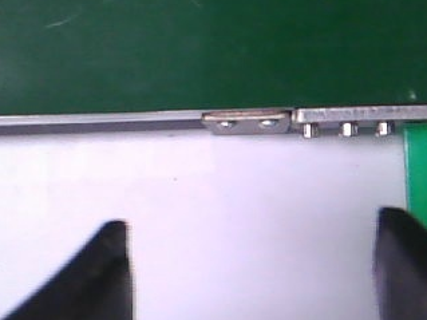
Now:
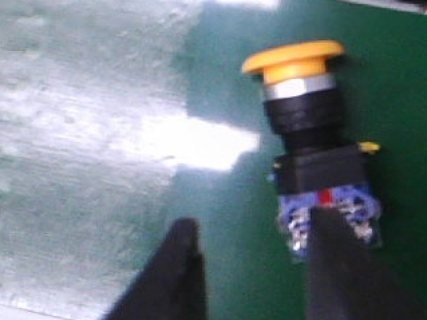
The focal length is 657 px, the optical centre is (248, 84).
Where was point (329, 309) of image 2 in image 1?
on the gripper
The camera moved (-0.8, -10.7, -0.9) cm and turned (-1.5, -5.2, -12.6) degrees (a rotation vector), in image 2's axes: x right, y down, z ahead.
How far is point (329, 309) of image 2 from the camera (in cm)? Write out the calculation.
Match in image 1: it moves with the camera, so can't triangulate
Depth by eye ~ 10.9 cm
